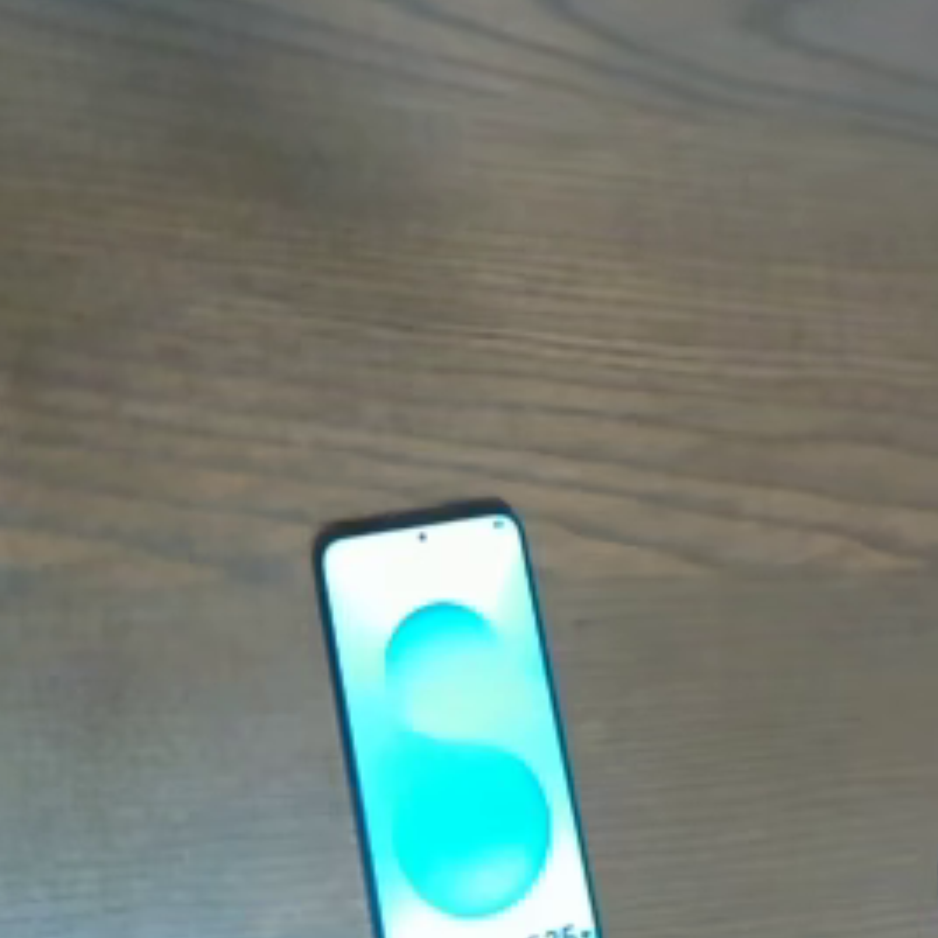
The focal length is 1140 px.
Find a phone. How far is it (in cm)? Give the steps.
Position in the image: (456, 747)
Edge pixels: (351, 779), (562, 744)
Size in the image = √((562 - 351)² + (779 - 744)²) = 214 px
True size ≈ 7.3 cm
Depth = focal length · true size / size in the image = 1140 · 7.3 / 214 = 38.9 cm
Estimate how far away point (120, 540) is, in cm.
36.5
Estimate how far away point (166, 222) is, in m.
0.394
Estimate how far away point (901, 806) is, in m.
0.436
